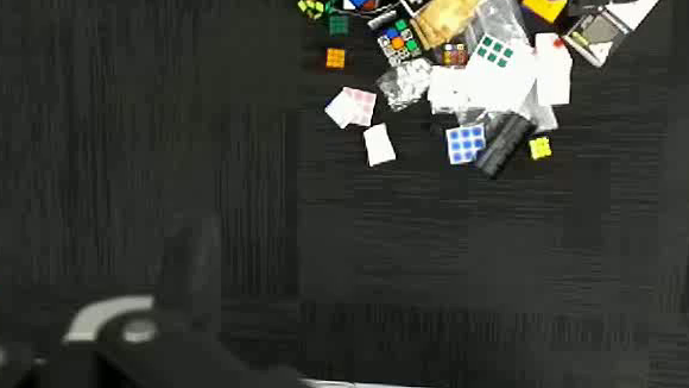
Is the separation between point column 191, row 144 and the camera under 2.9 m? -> yes
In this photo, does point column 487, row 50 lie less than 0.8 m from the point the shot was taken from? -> no
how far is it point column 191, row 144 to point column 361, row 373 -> 0.53 m
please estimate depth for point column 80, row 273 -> 1.66 m
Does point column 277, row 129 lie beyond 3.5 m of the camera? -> no
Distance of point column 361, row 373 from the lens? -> 1.63 m
